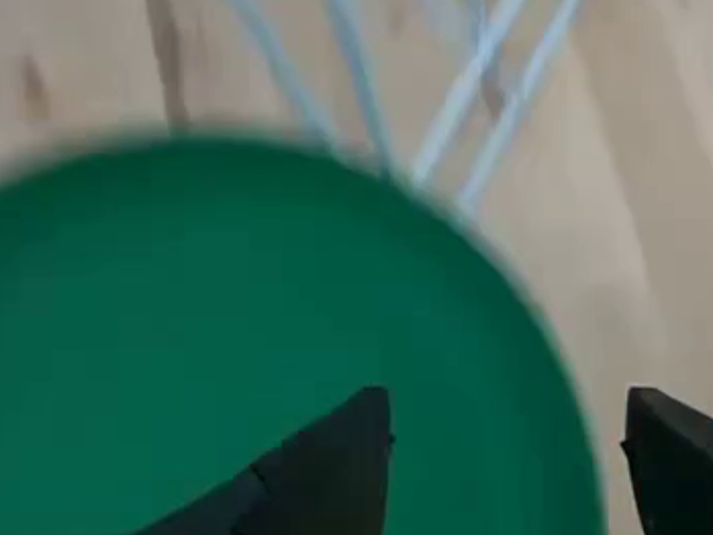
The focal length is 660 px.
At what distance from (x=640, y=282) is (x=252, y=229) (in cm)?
15.7

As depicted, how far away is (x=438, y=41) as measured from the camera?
0.285 meters

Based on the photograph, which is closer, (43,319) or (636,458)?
(636,458)

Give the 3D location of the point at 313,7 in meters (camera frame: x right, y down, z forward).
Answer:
(-0.017, -0.113, 0.294)

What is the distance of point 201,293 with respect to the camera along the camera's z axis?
0.266 m

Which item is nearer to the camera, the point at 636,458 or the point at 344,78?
the point at 636,458

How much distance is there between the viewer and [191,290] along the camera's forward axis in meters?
0.266

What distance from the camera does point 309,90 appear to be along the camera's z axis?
284mm

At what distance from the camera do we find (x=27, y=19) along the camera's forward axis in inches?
11.97

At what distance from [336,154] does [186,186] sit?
61 millimetres

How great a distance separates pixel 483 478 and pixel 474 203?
10.8 centimetres

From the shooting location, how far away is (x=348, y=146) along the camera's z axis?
0.276m

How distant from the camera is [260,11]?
0.971ft

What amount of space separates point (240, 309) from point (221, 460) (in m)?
0.057

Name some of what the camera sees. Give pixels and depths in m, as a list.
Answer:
- dark green plate (182, 395): 0.256 m

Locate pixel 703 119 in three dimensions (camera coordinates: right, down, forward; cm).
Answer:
(14.9, -6.4, 26.5)

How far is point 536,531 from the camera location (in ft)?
0.756
